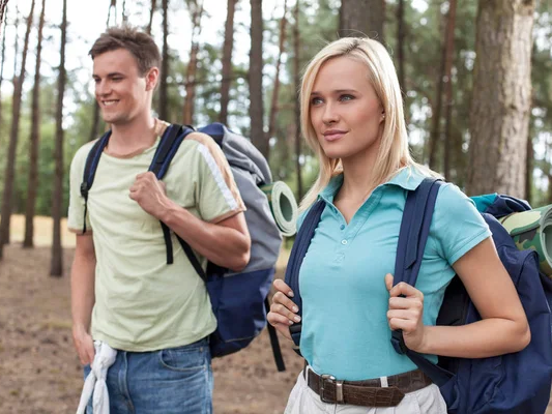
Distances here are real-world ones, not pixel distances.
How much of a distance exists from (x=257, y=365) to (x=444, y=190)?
7451mm

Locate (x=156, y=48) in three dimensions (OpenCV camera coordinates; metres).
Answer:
(-0.54, -0.73, 3.23)

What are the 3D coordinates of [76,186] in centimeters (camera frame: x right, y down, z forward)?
(-90, -9, 321)

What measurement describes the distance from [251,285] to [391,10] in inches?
687

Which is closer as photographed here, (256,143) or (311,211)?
(311,211)

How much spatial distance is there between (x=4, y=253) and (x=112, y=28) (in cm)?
1945

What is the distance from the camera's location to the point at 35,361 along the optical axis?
8907mm

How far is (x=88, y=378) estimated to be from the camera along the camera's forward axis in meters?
2.95

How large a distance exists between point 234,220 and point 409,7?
24.1 metres

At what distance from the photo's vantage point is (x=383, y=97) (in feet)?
6.53

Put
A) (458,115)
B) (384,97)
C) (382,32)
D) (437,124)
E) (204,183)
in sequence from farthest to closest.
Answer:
1. (458,115)
2. (437,124)
3. (382,32)
4. (204,183)
5. (384,97)

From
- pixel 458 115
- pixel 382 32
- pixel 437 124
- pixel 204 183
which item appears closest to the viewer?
pixel 204 183

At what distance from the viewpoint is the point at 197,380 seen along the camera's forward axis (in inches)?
117

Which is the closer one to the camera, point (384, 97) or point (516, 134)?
point (384, 97)

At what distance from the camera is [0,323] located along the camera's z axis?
37.4 ft

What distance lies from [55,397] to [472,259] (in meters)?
6.38

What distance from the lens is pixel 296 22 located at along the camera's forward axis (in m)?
22.5

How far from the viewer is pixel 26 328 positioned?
436 inches

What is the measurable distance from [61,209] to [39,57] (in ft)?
13.6

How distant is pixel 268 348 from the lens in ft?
33.7

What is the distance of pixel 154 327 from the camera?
2.92m

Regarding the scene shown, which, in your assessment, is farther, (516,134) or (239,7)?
(239,7)

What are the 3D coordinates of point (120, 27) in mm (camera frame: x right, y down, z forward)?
(-700, -810, 3193)
